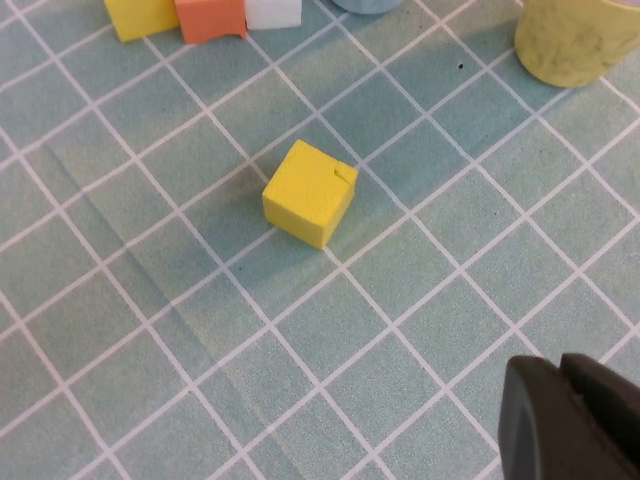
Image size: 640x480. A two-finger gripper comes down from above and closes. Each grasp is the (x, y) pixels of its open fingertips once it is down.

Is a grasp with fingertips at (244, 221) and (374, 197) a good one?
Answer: Yes

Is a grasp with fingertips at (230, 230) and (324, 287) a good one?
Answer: No

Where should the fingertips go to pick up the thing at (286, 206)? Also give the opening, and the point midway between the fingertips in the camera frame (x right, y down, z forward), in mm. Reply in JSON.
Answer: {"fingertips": [[263, 180], [358, 231]], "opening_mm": 60, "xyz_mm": [-6, -24, 333]}

